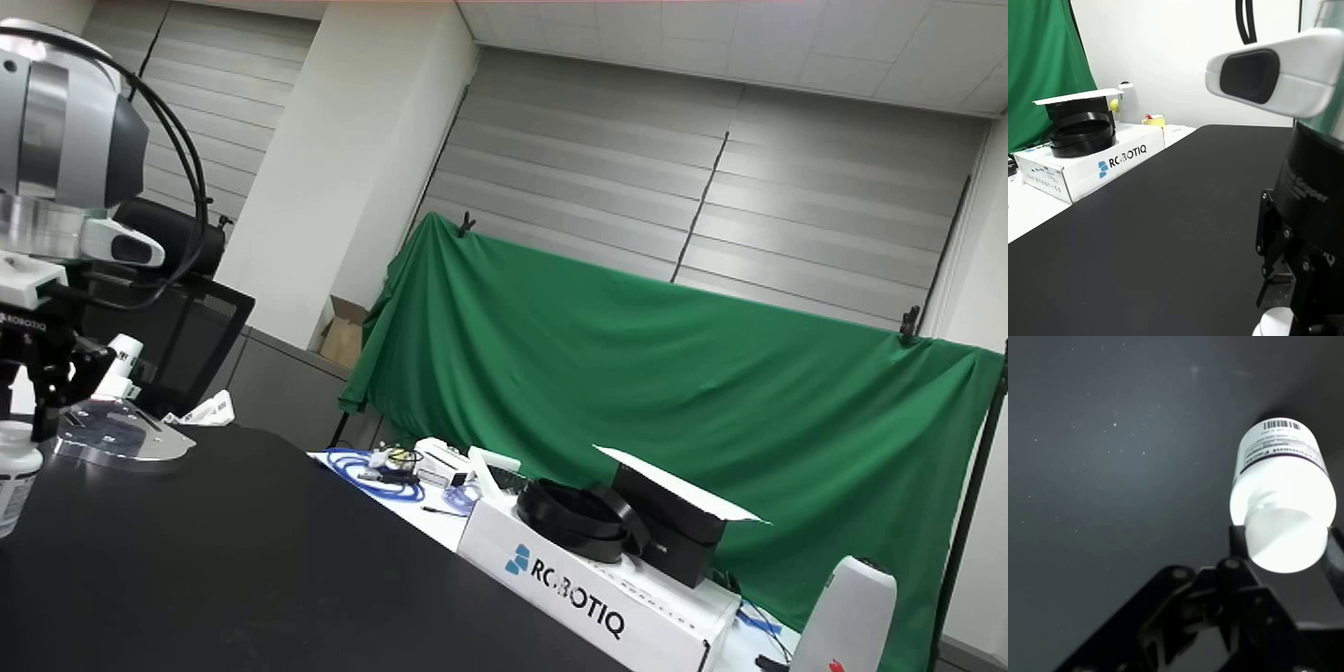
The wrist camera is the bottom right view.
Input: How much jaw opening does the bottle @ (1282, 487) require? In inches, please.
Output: Close to 2.1 in.
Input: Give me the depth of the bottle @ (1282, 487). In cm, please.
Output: It's about 16.3 cm away.
